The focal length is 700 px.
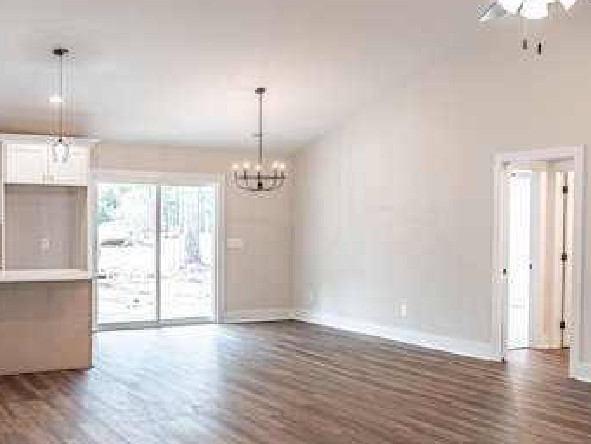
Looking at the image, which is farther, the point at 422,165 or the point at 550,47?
the point at 422,165

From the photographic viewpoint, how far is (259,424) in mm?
4846

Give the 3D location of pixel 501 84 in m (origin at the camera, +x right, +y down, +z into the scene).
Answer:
(2.11, -1.41, 7.12)

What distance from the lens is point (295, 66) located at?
24.3 feet

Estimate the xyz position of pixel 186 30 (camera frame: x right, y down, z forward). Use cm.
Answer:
(-98, -172, 632)

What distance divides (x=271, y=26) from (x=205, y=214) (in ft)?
13.8

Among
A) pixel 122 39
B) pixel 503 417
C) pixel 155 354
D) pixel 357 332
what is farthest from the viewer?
pixel 357 332

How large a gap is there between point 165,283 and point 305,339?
233 centimetres

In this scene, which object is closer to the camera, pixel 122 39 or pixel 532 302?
pixel 122 39

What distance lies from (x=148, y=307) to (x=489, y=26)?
5.70 m

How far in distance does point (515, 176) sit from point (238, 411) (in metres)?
4.71

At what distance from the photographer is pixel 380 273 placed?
28.6 feet

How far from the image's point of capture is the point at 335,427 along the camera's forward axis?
4768 mm

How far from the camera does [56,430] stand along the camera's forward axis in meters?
4.68

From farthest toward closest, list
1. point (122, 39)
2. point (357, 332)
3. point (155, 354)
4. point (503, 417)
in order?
point (357, 332), point (155, 354), point (122, 39), point (503, 417)

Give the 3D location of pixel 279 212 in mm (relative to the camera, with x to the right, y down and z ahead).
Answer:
(-231, -140, 10512)

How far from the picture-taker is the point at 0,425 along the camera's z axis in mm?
4806

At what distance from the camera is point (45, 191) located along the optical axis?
8954mm

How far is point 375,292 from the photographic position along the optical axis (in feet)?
29.0

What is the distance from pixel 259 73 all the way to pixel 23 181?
10.4 ft

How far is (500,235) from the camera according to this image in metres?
7.08

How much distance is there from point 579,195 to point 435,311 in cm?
223

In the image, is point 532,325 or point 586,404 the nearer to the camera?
point 586,404
